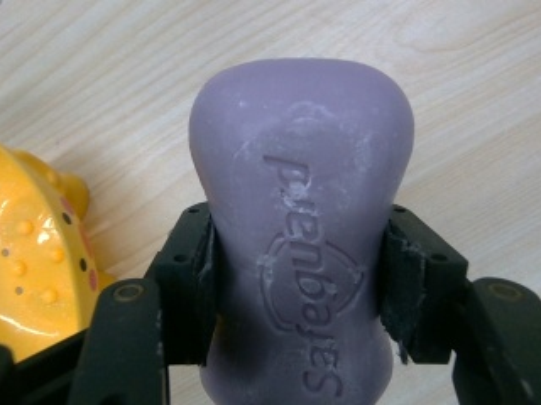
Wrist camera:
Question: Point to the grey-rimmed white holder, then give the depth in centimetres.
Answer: grey-rimmed white holder not visible

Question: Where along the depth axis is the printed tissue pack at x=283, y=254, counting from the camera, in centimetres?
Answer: not found

